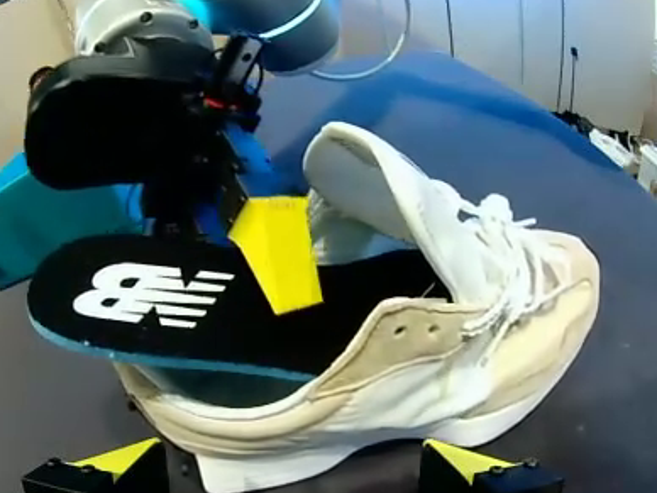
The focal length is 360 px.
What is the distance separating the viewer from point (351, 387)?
122 mm

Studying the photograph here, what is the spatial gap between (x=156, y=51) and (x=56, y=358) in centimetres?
29.3

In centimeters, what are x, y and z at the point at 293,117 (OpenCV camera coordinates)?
(-5.4, -21.8, 57.5)

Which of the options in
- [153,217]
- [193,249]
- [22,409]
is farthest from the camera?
[22,409]

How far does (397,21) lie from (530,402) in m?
2.183

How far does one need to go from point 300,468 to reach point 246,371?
89 millimetres

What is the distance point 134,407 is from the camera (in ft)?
0.702

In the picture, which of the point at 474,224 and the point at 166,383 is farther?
the point at 474,224

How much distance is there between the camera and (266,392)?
138 millimetres

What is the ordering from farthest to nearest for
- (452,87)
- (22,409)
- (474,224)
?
1. (452,87)
2. (22,409)
3. (474,224)

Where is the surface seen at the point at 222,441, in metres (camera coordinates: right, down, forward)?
(-0.043, 0.080, 0.128)

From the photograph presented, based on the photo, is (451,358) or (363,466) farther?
(363,466)

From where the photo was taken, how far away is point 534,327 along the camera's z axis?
0.153 meters

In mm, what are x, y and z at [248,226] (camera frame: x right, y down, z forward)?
(-29, -8, 128)

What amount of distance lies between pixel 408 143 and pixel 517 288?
1.100 feet

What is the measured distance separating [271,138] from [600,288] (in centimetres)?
46.4

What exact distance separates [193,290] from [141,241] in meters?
0.031

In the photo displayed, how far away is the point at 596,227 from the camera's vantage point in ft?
0.943

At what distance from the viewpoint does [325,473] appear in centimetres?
17.0

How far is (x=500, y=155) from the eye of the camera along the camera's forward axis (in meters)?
0.402

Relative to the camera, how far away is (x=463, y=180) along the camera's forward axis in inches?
14.38

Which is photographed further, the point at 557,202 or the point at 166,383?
the point at 557,202

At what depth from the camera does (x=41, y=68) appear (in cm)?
128.8
